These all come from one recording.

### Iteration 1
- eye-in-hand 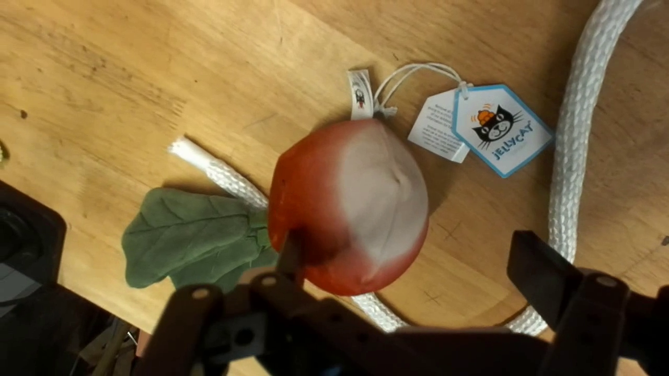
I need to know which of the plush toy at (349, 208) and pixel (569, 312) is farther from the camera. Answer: the plush toy at (349, 208)
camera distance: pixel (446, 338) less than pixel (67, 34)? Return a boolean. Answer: true
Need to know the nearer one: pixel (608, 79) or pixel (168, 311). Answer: pixel (168, 311)
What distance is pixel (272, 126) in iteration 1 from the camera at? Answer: 21.7 cm

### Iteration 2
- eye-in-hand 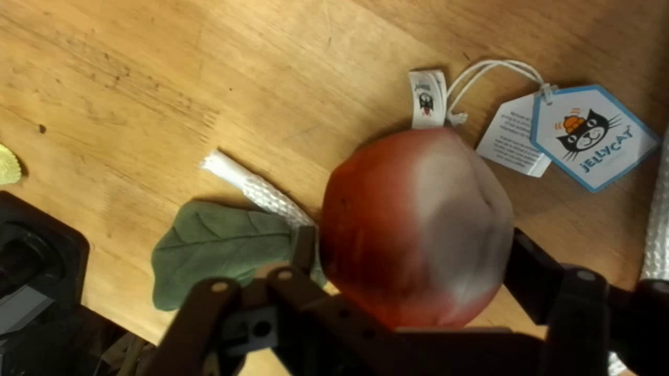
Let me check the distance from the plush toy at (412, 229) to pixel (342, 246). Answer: 2.9 cm
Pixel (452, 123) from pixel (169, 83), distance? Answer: 14.2 cm
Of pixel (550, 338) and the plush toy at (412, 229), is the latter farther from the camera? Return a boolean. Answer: true

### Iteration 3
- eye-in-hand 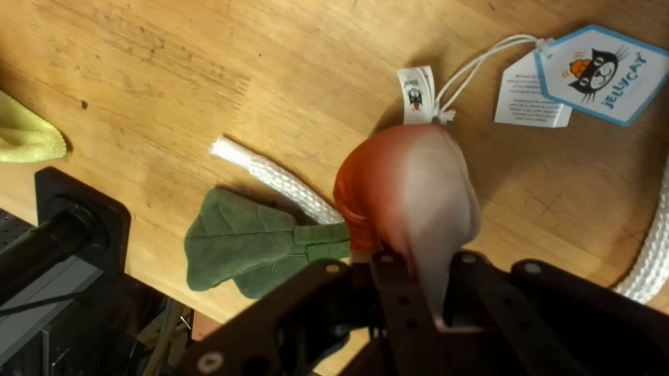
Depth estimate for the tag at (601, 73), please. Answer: 15.9 cm

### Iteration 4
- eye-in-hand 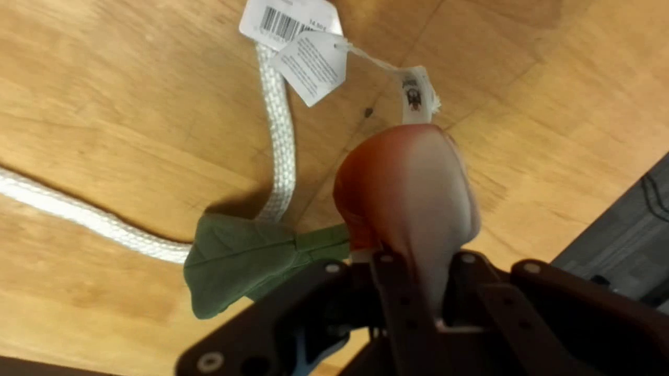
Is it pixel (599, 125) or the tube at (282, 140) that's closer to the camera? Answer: the tube at (282, 140)
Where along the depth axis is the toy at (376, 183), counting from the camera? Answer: 14.0 cm

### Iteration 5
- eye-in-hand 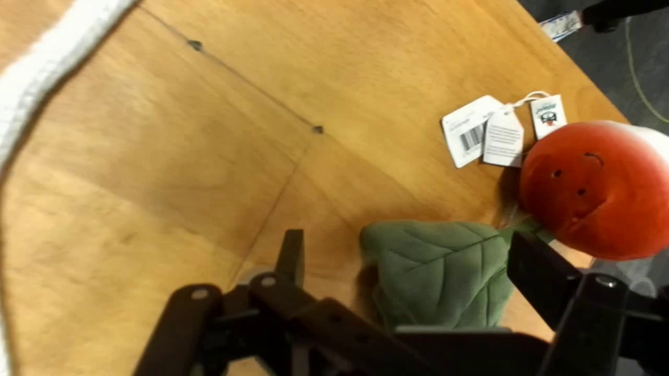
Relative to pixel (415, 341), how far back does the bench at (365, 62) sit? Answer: 11.2 cm
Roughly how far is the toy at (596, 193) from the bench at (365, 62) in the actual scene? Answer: 13.1 cm
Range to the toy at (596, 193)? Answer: 18.6 cm

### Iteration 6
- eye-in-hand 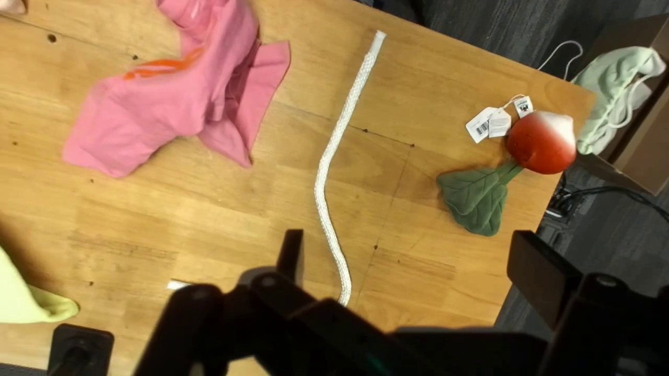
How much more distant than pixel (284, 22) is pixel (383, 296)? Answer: 12.3 cm
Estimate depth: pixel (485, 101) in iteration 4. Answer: 24.8 cm
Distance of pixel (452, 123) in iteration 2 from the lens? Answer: 17.1 cm
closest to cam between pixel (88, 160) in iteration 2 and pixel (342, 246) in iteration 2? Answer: pixel (342, 246) in iteration 2
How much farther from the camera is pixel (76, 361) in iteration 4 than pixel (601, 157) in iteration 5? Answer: 12.4 cm
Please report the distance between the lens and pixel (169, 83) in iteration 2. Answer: 19.8 cm
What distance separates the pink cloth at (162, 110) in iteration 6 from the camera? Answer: 40.0 cm
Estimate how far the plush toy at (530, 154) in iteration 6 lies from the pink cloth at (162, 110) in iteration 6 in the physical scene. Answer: 43.0 cm
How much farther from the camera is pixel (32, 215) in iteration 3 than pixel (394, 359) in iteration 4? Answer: 25.9 cm
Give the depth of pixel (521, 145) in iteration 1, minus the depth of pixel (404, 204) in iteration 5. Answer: -2.9 cm
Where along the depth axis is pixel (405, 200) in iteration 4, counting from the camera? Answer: 13.4 cm
